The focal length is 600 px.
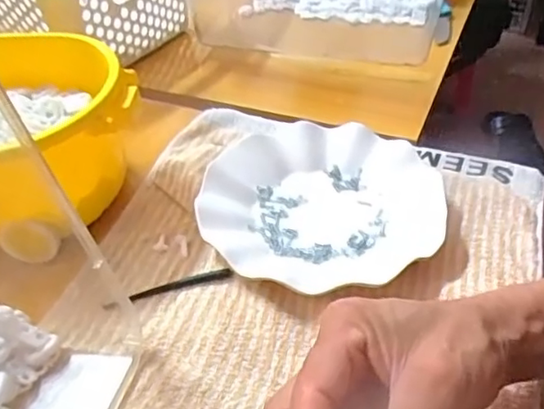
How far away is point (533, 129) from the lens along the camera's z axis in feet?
4.204

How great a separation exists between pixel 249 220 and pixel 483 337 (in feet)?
0.749

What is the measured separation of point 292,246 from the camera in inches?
17.18

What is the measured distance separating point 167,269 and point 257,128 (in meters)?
0.187

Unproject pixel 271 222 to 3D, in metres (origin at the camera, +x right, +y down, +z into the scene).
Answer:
(0.000, 0.014, 0.457)

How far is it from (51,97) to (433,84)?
0.373 meters

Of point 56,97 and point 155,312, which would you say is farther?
point 56,97

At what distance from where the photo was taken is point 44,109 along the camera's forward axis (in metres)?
0.486

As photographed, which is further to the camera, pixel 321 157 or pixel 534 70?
pixel 534 70

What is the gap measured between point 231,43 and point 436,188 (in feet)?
1.139

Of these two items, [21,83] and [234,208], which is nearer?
[234,208]

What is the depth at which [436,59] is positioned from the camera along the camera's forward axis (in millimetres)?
661

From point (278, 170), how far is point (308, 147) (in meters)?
0.036

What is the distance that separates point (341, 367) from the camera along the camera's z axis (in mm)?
256

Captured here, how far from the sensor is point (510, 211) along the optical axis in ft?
1.521

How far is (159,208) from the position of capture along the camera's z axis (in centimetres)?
48.2

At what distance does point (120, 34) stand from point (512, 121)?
972 millimetres

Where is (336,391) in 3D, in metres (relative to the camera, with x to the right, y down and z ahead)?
(0.027, 0.079, 0.252)

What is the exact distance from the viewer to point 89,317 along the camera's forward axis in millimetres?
398

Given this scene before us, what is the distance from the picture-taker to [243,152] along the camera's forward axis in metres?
0.500

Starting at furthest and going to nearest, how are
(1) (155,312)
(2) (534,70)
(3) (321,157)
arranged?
(2) (534,70) → (3) (321,157) → (1) (155,312)

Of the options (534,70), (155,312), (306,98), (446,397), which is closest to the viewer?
(446,397)

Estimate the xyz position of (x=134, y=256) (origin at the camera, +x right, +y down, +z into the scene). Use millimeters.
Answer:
(-99, 38, 443)
